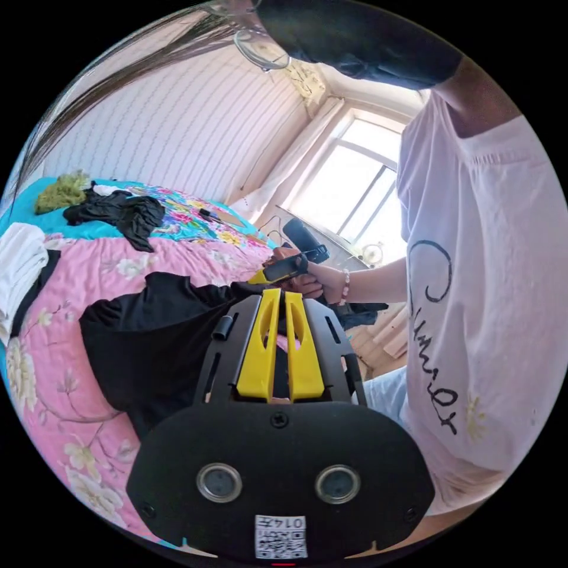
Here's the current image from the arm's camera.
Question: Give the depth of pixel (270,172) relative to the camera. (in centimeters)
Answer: 213.5 centimeters

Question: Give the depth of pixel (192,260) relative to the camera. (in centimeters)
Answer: 66.3 centimeters

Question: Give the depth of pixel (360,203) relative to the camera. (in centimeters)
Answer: 192.0 centimeters

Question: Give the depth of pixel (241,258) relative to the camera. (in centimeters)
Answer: 97.6 centimeters

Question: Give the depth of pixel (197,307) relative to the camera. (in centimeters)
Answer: 48.7 centimeters

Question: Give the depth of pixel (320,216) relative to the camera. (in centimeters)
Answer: 222.8 centimeters

